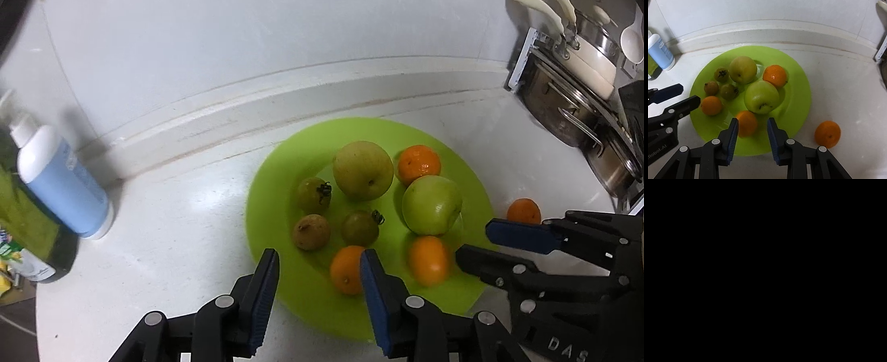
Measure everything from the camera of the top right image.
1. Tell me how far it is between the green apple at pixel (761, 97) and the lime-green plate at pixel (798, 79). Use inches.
3.4 in
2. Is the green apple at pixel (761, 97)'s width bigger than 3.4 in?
no
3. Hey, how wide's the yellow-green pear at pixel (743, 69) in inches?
1.9 in
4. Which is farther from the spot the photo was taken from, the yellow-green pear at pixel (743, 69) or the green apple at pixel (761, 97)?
the yellow-green pear
